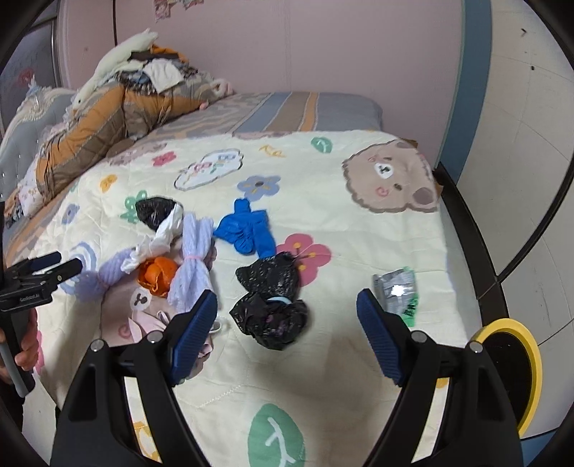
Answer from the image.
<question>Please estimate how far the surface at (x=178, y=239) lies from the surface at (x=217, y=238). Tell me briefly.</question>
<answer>2.8 inches or so.</answer>
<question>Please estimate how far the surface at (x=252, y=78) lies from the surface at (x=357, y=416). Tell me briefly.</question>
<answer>71.2 inches or so.</answer>
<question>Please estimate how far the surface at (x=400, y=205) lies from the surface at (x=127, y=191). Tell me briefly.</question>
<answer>22.6 inches or so.</answer>
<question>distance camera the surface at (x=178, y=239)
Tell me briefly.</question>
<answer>It's 12.7 inches away.</answer>
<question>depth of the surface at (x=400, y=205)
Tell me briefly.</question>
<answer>About 13.2 inches.</answer>
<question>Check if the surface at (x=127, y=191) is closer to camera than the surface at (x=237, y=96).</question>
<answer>Yes.</answer>
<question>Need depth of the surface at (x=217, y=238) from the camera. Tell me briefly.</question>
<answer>Somewhere near 12.6 inches.</answer>
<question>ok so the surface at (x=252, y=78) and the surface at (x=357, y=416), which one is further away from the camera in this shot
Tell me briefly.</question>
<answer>The surface at (x=252, y=78) is the more distant one.</answer>
